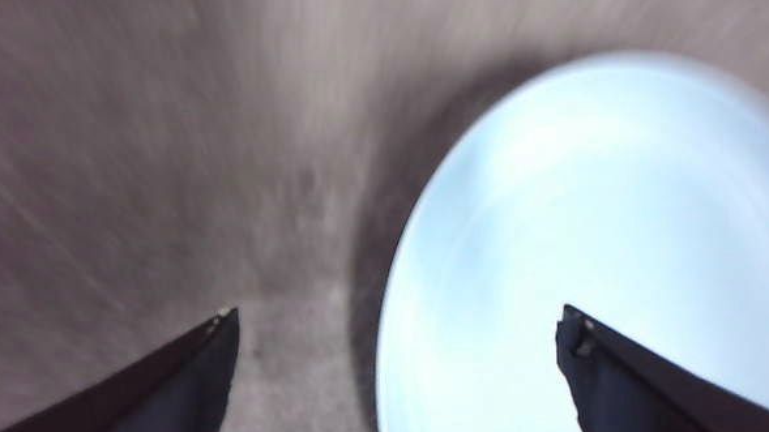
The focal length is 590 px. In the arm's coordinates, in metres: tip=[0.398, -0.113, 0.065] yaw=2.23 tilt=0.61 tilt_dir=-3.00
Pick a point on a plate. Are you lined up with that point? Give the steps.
Plate: pixel (598, 286)
Spot straight below the gripper: (339, 321)
Gap right in the picture ≈ 0.096 m
Gap up in the picture ≈ 0.011 m
Picture right, in the arm's axes = (cos(yaw), sin(yaw)) = (cos(2.23), sin(2.23)) = (-0.612, 0.790)
Picture up, in the arm's axes = (-sin(yaw), cos(yaw)) = (-0.790, -0.612)
Move = gap right · picture right + gap up · picture up = 0.096 · (-0.612, 0.790) + 0.011 · (-0.790, -0.612) = (-0.067, 0.069) m
New position = tip + move = (0.398, -0.113) + (-0.067, 0.069) = (0.331, -0.044) m
Length of the move = √((-0.067)² + 0.069²) = 0.096 m
Lined up (within 0.02 m)? 0.096 ≥ 0.02, so no
